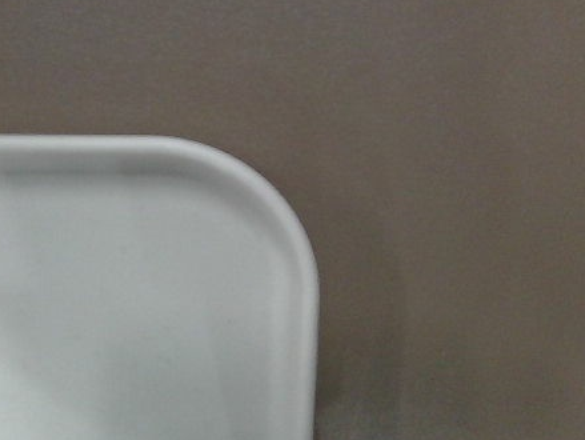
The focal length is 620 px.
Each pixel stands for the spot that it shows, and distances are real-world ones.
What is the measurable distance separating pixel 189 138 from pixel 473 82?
0.063 metres

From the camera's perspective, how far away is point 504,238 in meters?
0.146

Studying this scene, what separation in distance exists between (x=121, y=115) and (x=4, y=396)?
0.072m

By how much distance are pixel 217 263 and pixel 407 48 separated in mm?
63

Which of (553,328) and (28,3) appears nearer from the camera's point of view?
(28,3)

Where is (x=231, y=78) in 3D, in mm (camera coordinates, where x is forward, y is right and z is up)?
(132, -13, 31)

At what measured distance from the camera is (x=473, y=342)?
0.499 feet

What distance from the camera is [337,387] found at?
153 millimetres

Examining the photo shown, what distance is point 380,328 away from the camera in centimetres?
15.0

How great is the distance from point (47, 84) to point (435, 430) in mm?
124

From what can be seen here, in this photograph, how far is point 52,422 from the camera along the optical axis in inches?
5.62

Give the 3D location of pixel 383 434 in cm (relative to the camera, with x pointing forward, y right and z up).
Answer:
(15.7, 2.2, -5.3)

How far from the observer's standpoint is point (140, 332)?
14.2 cm

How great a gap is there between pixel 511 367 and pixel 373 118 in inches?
2.77

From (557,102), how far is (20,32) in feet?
0.382

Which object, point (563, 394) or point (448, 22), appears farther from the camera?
point (563, 394)

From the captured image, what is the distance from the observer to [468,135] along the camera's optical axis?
0.139 metres

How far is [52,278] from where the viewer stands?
13.7 cm

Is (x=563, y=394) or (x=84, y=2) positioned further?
(x=563, y=394)

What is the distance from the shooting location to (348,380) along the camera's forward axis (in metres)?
0.153

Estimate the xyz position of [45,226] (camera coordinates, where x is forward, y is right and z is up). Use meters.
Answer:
(0.135, -0.055, -0.001)
